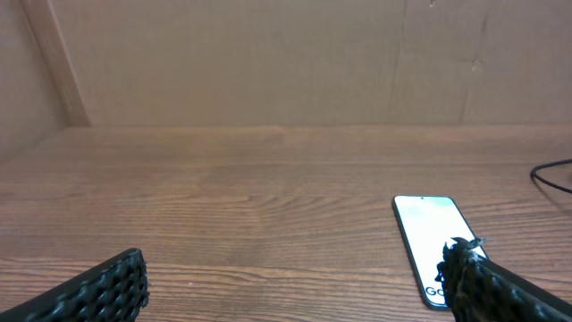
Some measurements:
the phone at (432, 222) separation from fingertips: 11.8 in
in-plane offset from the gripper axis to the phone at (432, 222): right by 6.7 in / down by 5.5 in
